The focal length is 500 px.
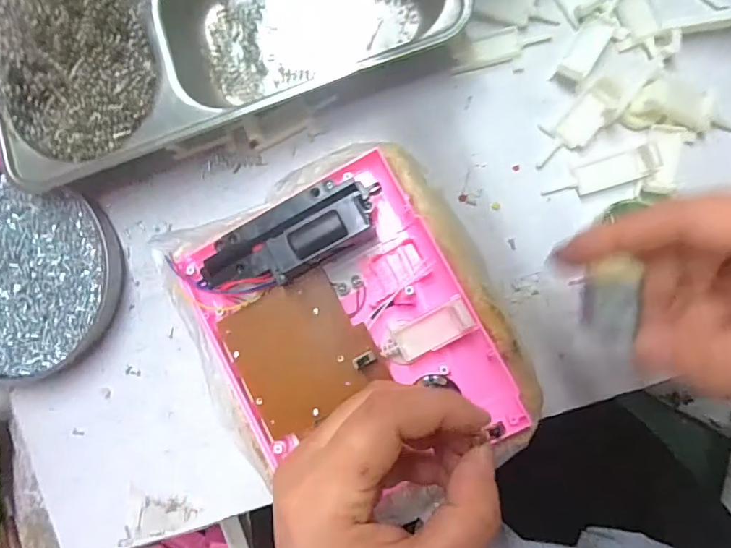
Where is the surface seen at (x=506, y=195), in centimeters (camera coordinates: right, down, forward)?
(8.3, -4.7, 30.2)

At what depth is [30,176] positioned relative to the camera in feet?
0.921

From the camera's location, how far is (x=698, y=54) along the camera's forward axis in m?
0.298

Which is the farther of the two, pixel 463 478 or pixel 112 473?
pixel 112 473

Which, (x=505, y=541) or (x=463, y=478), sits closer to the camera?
(x=463, y=478)

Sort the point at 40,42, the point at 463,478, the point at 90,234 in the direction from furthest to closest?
the point at 90,234
the point at 40,42
the point at 463,478

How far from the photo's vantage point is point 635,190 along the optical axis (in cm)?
29.1

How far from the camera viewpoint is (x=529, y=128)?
0.303 m

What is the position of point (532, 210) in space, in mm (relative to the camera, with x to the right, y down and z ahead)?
(98, -37, 301)

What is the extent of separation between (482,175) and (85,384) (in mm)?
286

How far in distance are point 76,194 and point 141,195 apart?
0.039 m

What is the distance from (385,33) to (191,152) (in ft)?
0.464

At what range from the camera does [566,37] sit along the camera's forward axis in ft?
0.986

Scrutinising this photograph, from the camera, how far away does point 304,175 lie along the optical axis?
0.285m

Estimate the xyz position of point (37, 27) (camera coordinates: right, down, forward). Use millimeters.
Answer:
(-182, -137, 266)

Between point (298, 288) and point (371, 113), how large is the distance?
4.80 inches

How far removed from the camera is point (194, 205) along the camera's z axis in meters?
0.320

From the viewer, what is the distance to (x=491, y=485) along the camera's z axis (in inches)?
7.36

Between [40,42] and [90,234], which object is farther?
[90,234]

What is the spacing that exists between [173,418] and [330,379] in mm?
120

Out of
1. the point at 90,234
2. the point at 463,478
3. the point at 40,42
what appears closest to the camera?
the point at 463,478

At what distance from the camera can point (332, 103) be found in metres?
0.311

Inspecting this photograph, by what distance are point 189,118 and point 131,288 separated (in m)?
0.120
